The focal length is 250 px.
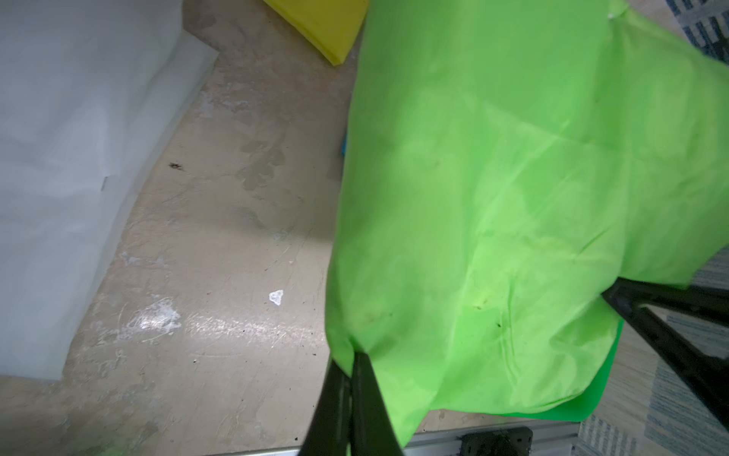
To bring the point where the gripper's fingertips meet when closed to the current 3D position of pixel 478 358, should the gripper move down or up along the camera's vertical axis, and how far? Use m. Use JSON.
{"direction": "down", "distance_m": 0.028}

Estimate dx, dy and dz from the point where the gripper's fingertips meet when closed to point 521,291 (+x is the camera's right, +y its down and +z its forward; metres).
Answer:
(0.092, -0.014, 0.048)

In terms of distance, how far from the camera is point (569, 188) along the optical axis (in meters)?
0.122

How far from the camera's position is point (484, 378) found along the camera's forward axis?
0.159 metres

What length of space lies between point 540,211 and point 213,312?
0.302m

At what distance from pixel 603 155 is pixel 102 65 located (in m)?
0.316

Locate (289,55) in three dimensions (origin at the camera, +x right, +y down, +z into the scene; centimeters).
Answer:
(-7.6, -17.5, 28.4)

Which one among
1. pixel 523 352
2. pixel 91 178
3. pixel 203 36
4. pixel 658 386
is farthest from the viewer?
pixel 658 386

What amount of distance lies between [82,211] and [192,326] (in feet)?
0.446

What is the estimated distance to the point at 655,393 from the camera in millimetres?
530

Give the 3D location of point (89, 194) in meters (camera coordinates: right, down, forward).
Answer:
(-0.214, -0.021, 0.203)

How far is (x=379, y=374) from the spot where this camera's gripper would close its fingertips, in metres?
0.010

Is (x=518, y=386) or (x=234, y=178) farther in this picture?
(x=234, y=178)

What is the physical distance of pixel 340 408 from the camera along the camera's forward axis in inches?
2.68

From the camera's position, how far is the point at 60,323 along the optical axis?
0.678 feet

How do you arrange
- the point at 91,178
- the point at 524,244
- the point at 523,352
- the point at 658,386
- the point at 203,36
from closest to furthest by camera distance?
the point at 524,244, the point at 523,352, the point at 91,178, the point at 203,36, the point at 658,386

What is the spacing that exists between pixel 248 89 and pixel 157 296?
218mm

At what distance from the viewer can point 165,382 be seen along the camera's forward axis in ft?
0.857

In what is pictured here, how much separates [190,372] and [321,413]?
28.2 cm

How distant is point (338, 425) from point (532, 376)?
16.0cm

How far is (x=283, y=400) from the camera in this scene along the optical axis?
31.2cm

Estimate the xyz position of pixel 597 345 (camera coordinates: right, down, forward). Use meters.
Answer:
(0.162, 0.078, 0.172)

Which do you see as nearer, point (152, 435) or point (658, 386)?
point (152, 435)

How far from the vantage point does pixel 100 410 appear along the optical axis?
241 millimetres

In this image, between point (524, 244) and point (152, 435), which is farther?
point (152, 435)

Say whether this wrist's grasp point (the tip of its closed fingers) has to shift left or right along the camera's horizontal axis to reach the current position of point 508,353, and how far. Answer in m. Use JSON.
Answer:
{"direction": "right", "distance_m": 0.093}

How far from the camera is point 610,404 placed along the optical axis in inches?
22.83
